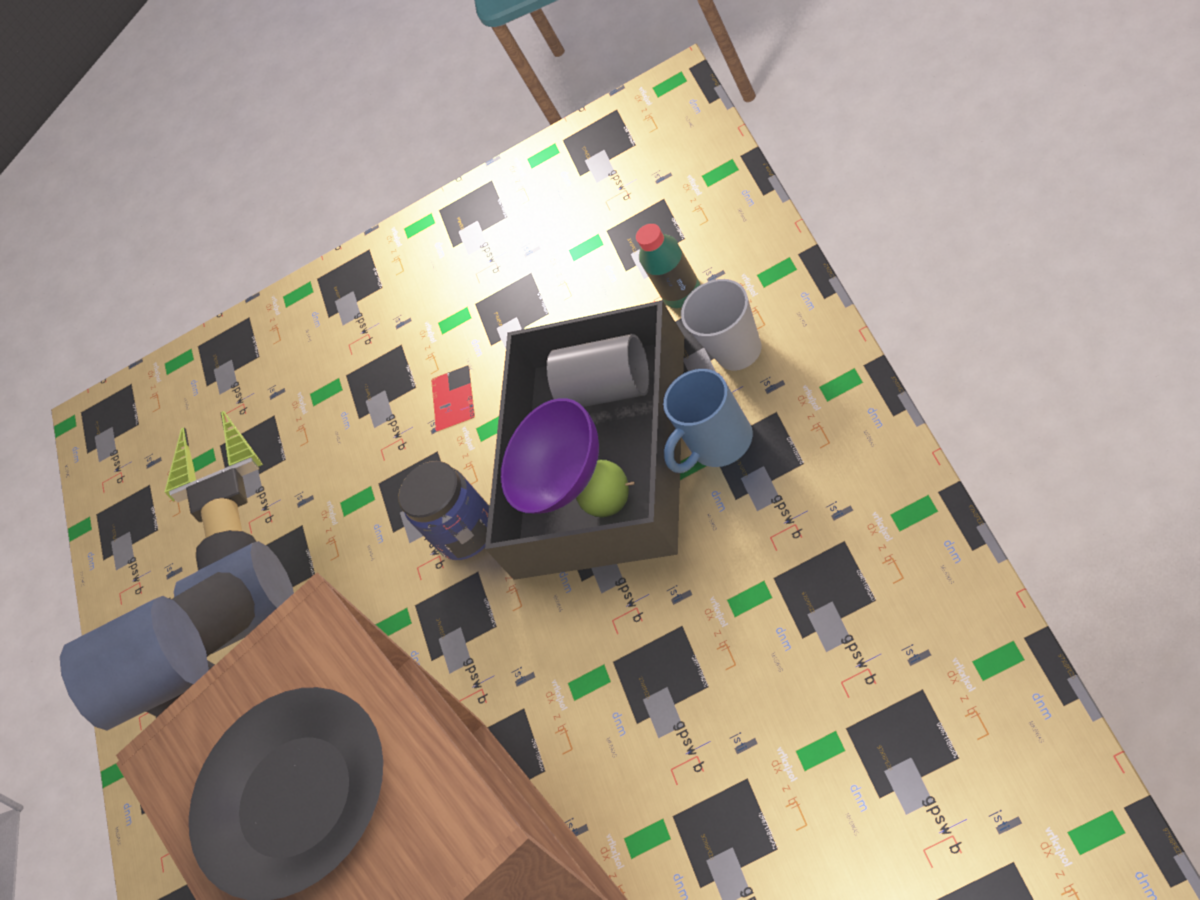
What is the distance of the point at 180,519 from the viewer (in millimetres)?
2169

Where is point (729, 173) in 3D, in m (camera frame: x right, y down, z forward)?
(0.164, -0.350, 2.115)

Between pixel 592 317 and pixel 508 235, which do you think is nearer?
pixel 592 317

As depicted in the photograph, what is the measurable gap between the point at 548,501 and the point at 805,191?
62.13 inches

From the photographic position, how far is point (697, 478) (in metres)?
1.884

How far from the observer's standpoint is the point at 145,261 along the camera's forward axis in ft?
13.013

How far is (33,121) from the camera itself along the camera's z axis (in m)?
4.425

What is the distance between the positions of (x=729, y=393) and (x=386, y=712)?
58.2 centimetres

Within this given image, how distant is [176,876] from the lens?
187.3 cm

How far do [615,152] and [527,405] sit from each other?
1.340 ft

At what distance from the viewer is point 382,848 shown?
53.86 inches

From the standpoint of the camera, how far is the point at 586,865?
1668mm

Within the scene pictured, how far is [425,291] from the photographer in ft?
7.272

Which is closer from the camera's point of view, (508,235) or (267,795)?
(267,795)

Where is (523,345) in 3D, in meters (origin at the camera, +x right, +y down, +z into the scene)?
(-0.093, -0.127, 2.025)

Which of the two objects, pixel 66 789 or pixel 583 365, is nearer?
pixel 583 365

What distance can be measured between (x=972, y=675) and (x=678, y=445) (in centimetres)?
45.1
